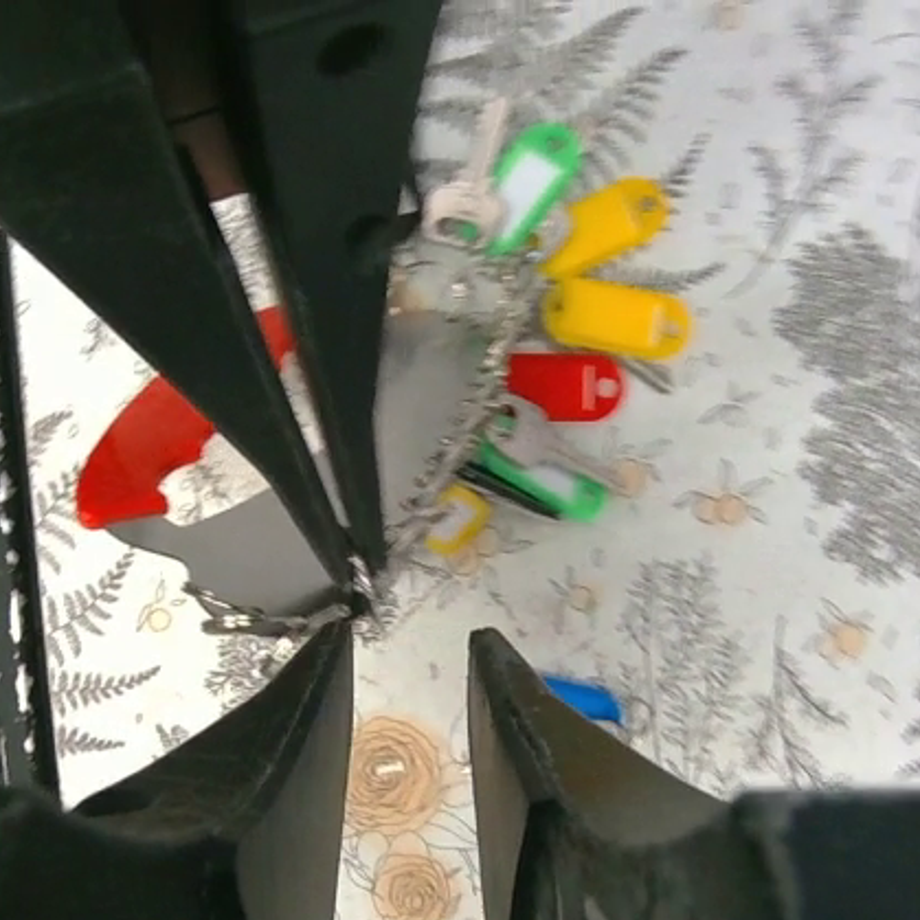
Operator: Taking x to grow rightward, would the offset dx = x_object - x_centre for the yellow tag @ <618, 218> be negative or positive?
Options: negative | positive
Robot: positive
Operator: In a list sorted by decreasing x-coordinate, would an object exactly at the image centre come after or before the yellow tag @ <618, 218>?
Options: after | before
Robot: after
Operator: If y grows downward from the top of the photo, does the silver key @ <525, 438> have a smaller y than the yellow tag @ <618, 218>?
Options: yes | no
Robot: no
